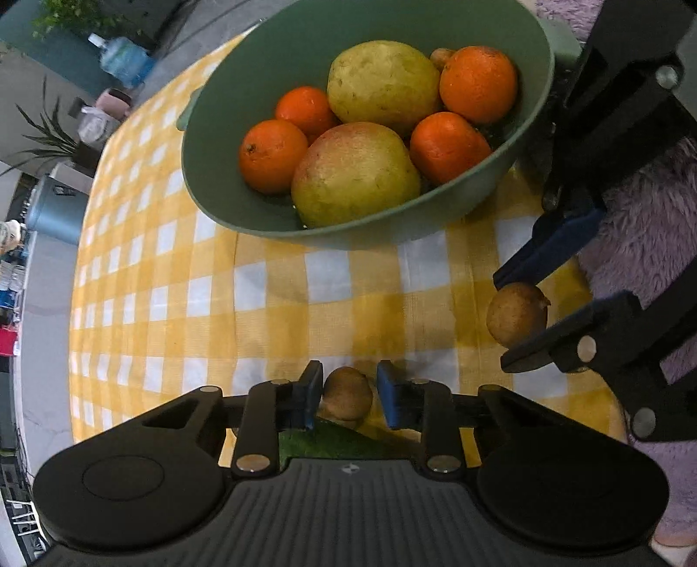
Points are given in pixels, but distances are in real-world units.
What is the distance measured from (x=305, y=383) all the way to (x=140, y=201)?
279 millimetres

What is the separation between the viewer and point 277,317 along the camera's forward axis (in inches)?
6.80

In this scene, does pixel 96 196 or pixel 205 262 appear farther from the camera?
pixel 96 196

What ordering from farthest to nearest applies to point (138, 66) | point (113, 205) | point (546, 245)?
point (138, 66) > point (113, 205) > point (546, 245)

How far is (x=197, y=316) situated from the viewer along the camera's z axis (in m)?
0.199

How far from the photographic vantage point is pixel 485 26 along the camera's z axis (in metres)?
0.116

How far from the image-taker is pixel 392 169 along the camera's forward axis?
0.404 ft

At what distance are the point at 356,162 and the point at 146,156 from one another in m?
0.305

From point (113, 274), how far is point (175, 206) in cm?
11.1

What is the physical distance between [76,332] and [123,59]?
7.238 ft

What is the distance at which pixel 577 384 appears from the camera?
10.9cm

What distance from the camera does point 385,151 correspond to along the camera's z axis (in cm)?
12.3

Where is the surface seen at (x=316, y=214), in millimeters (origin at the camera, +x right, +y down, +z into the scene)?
(-14, -32, 133)

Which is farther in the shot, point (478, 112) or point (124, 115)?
point (124, 115)

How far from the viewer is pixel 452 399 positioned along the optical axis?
0.090m

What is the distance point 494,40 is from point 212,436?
20.5 cm

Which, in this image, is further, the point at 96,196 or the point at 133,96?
the point at 133,96

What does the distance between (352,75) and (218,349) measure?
0.170 m

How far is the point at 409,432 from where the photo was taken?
13.3cm

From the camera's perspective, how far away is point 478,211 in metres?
0.141

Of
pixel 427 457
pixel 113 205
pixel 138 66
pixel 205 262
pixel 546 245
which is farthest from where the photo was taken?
pixel 138 66

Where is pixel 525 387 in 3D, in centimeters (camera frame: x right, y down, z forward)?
(7.3, 4.0, 11.9)

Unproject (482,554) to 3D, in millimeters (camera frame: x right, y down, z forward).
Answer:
(20, 40, 34)
